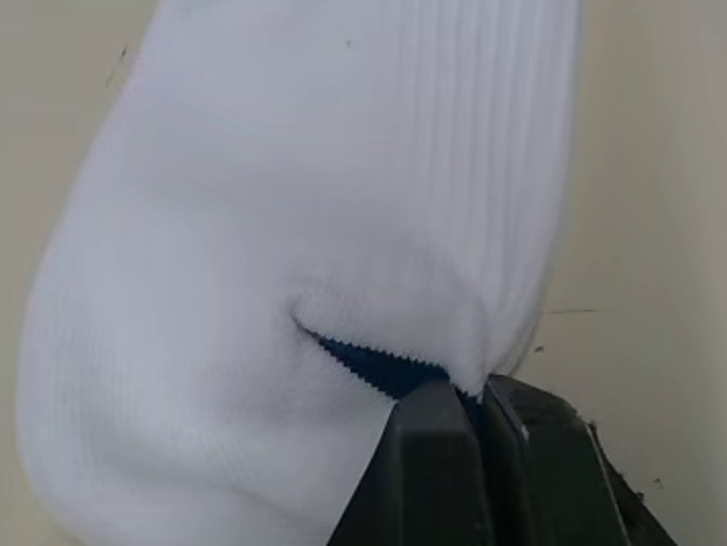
Check whether the distance from the camera to the spot at pixel (337, 428) exceeds 20 centimeters. no
How far into the scene is the spot at pixel (387, 455), counting from the camera? A rough figure will do. about 8 centimeters
How far away from the viewer does the spot at pixel (599, 542) sit? A rough figure will do. about 6 centimeters
Find the depth of the spot at pixel (178, 304). A rough figure will do. about 11 centimeters
